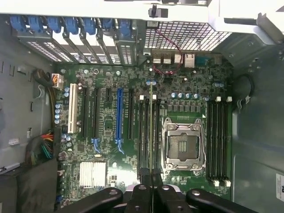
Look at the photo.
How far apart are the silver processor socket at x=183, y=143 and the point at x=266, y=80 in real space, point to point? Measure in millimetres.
roughly 159 millimeters
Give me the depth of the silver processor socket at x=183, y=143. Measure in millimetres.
It's 313 millimeters away.
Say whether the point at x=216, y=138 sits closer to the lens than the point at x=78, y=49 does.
no
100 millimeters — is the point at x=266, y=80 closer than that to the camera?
no
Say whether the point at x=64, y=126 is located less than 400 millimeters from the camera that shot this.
yes
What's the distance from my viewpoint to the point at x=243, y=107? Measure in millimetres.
291 millimeters or so.
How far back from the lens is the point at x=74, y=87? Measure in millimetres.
I'd estimate 300 millimeters.
